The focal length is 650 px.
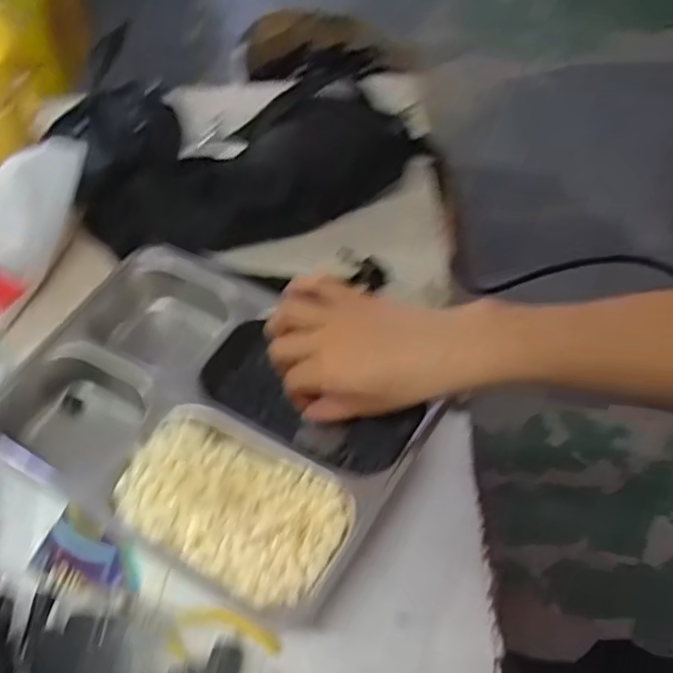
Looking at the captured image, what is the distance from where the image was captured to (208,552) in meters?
0.37

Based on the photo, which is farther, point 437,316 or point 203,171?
point 203,171

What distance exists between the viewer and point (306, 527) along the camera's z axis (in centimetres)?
39.8

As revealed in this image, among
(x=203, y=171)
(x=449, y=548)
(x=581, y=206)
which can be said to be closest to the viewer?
(x=449, y=548)

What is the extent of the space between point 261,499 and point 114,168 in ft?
1.09

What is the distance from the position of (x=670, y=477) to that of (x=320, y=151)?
91.3 cm

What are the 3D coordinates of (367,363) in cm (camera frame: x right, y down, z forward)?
(1.5, 2.1, 41.9)

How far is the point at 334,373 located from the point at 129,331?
20.4 centimetres

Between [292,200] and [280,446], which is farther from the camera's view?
[292,200]

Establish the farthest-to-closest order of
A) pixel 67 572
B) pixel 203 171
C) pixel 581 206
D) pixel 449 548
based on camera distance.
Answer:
pixel 581 206 > pixel 203 171 > pixel 449 548 > pixel 67 572

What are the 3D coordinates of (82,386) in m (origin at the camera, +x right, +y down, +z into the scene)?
(-0.200, 0.039, 0.484)

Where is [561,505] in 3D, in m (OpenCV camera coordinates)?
(0.392, 0.319, 1.244)

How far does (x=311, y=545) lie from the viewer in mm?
392

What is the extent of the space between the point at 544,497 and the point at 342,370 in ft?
3.10

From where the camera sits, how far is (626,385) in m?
0.42

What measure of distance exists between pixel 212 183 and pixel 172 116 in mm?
81

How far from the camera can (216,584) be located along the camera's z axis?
0.36 meters

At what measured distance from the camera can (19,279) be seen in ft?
1.70

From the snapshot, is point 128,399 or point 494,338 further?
point 128,399

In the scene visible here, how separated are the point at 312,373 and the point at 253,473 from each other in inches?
2.99

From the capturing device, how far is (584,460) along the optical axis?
122.3cm

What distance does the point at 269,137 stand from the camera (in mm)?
617

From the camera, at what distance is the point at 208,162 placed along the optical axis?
1.993ft
